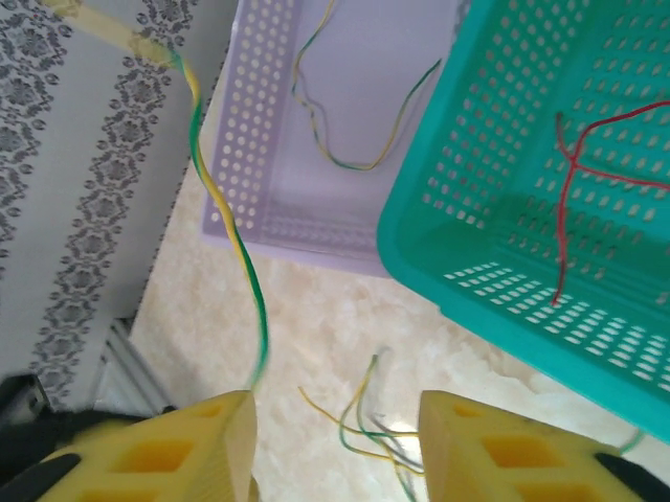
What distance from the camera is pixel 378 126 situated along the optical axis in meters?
0.40

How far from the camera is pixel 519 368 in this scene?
11.81 inches

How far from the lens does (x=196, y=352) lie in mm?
542

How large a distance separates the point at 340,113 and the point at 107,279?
47.4 cm

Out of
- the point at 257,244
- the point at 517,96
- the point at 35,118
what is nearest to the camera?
the point at 517,96

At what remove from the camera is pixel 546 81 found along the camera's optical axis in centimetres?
29.1

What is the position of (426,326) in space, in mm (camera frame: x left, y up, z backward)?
(-77, -60, -349)

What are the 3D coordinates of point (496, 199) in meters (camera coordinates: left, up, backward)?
(-0.122, 0.042, -0.309)

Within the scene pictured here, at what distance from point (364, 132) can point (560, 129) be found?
178 millimetres

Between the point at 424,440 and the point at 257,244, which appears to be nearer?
the point at 424,440

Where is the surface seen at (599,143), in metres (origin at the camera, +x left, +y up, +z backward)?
(-0.183, 0.077, -0.283)

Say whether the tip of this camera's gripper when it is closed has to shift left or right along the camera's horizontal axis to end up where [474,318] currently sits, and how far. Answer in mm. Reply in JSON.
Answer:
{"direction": "right", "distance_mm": 75}

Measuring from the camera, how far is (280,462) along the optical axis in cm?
42.9

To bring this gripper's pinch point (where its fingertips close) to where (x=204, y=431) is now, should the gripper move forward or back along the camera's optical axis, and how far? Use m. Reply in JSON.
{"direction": "back", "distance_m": 0.022}

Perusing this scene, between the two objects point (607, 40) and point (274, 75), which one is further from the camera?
point (274, 75)

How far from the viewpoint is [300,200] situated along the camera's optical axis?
454 mm

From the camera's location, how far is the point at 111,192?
24.02 inches

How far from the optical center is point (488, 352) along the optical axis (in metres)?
0.32

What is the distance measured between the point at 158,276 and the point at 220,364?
0.649 ft

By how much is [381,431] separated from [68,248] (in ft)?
1.71

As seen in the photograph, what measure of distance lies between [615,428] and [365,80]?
1.183ft

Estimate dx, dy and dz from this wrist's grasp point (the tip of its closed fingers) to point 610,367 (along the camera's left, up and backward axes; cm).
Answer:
(-12.6, -1.6, -9.4)

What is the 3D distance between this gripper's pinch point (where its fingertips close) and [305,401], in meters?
0.34

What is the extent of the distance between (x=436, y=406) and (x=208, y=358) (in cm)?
48.9

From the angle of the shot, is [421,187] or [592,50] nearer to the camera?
[421,187]

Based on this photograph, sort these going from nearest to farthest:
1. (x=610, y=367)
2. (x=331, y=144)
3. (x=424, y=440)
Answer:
(x=424, y=440), (x=610, y=367), (x=331, y=144)

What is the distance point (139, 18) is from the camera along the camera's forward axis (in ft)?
1.80
